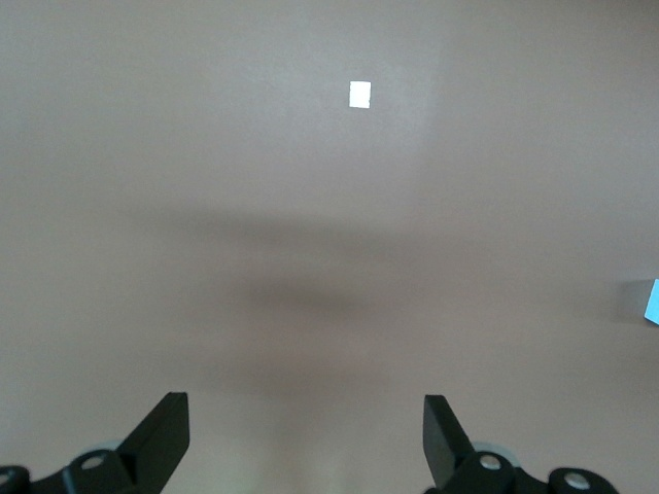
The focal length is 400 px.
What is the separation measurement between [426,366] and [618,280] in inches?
11.75

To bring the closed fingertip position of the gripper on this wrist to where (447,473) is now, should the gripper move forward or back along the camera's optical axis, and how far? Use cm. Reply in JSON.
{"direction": "back", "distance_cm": 4.5}

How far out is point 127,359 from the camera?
0.572 metres

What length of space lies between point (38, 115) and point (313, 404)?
53.0cm

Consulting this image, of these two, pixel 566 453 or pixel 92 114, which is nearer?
pixel 92 114

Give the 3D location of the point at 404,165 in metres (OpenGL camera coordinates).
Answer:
(0.092, 0.111, -0.512)

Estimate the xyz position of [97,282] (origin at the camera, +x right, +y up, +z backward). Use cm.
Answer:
(-32.1, -4.2, -54.1)

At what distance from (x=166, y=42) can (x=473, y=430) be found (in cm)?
69.0

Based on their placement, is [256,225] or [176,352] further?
[176,352]

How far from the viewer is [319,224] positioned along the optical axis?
52.9 centimetres

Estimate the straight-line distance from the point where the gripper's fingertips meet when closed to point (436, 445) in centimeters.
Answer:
5.5

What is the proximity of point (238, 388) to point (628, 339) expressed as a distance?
1.917 feet

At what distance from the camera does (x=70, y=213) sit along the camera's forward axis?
51.6cm

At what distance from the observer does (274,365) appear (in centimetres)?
58.2

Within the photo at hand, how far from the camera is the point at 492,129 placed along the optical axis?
504 millimetres

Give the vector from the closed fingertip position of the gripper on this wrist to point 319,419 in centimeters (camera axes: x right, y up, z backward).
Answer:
(-1.0, -19.4, -44.3)

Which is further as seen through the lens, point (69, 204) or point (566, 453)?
point (566, 453)

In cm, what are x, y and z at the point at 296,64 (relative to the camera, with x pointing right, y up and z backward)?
(-4.4, 22.5, -47.7)

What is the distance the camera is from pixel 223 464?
625 mm

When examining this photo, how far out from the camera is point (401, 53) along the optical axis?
1.566ft

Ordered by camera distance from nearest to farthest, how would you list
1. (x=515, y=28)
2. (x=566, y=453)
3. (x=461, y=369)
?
(x=515, y=28) → (x=461, y=369) → (x=566, y=453)

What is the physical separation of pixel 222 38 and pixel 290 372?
44.9cm

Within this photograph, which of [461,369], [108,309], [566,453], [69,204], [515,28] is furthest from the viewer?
[566,453]

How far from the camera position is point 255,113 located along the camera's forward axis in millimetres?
491

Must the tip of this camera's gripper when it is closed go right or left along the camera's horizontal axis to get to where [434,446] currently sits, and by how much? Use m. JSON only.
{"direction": "right", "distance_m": 0.045}

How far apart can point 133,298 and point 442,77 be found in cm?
49.9

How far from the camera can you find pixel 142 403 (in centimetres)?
59.2
